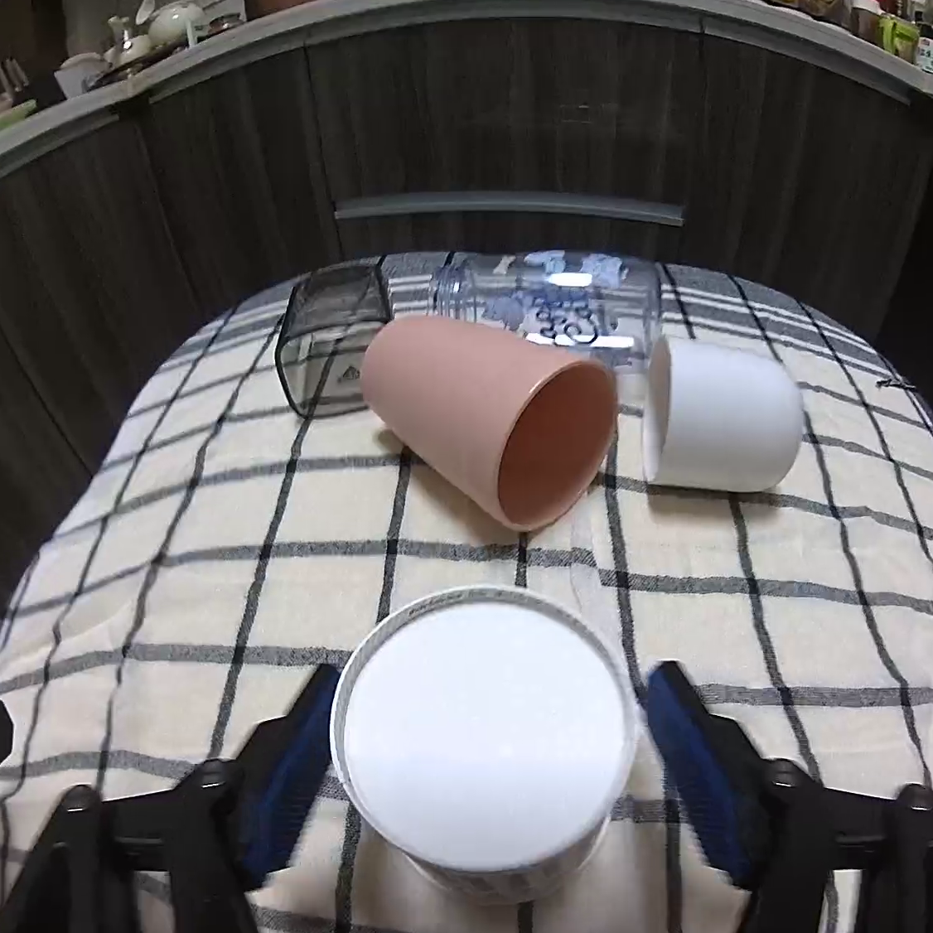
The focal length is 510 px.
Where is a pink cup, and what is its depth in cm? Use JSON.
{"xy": [514, 418], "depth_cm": 16.6}
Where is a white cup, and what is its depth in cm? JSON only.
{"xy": [721, 411], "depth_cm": 18.5}
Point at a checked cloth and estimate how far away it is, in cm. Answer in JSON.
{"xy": [238, 542], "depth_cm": 22.1}
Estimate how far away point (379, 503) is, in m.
0.23
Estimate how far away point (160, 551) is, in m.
0.22
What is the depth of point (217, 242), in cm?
78.3
